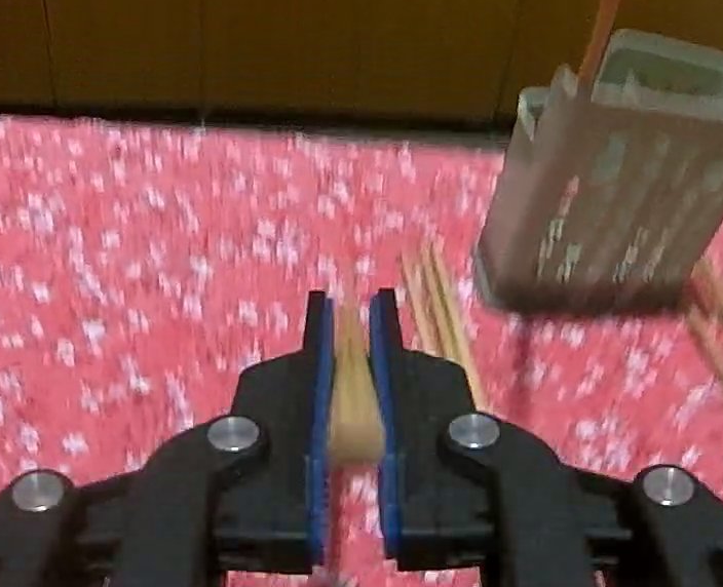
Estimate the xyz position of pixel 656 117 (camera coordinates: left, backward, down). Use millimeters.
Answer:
(-135, -256, -74)

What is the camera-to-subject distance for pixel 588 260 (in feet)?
1.077

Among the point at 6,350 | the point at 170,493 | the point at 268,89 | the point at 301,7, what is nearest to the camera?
the point at 170,493

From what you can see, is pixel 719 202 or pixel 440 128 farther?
pixel 440 128

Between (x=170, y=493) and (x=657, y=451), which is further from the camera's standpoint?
(x=657, y=451)

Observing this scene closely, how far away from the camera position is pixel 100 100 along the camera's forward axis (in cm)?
142.6

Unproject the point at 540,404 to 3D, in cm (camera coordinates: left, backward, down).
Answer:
(-9.0, -31.0, 5.9)

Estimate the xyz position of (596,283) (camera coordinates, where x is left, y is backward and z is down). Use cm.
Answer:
(-13.3, -34.3, -0.2)

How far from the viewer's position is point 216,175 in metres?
0.396

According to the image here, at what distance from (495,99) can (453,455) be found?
5.338 feet

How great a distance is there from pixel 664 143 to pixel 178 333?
254 millimetres

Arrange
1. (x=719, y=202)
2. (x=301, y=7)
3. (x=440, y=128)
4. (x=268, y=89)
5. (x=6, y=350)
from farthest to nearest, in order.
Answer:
1. (x=440, y=128)
2. (x=268, y=89)
3. (x=301, y=7)
4. (x=719, y=202)
5. (x=6, y=350)

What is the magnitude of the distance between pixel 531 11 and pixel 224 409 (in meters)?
1.415

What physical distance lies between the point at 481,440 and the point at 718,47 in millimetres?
1899

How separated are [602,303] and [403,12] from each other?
3.948ft

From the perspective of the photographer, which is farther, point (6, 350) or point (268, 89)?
point (268, 89)

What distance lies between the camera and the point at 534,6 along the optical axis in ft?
4.543

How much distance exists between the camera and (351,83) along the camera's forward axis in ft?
4.885

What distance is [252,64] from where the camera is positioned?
4.644 feet

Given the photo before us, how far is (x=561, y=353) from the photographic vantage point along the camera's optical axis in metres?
0.335

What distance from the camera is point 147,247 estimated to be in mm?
345

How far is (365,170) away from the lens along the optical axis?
1.388 feet

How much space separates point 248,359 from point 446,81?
1.363 meters
